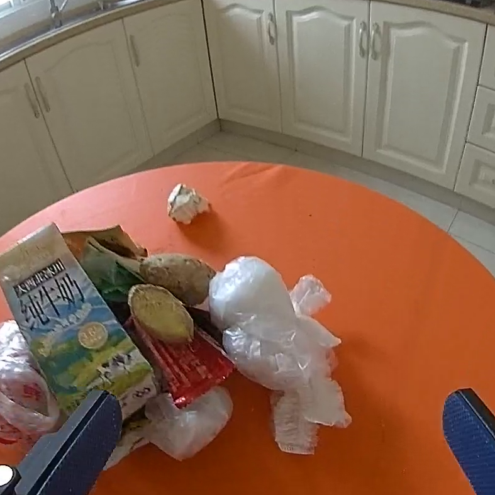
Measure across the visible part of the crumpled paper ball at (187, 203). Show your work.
True size ~ 3.3 cm
Endpoints: (174, 221), (197, 191)
Size in the image = sqrt((197 - 174)**2 + (221 - 191)**2) = 38 px
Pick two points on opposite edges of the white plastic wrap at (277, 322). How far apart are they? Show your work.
True size ~ 10.8 cm
Endpoints: (241, 257), (335, 427)
Size in the image = sqrt((335 - 241)**2 + (427 - 257)**2) = 194 px
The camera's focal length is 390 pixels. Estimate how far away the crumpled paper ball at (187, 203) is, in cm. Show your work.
Distance = focal length * true size / size in the image = 390 * 3.3 / 38 = 33.9 cm
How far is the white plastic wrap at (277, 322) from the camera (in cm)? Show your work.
Distance = focal length * true size / size in the image = 390 * 10.8 / 194 = 21.7 cm
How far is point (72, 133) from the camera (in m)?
1.246
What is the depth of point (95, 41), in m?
1.123
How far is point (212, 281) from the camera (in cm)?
22.9
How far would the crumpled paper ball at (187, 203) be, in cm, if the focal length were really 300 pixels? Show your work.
Distance = focal length * true size / size in the image = 300 * 3.3 / 38 = 26.1 cm
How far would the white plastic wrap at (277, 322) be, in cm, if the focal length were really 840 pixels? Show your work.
Distance = focal length * true size / size in the image = 840 * 10.8 / 194 = 46.8 cm
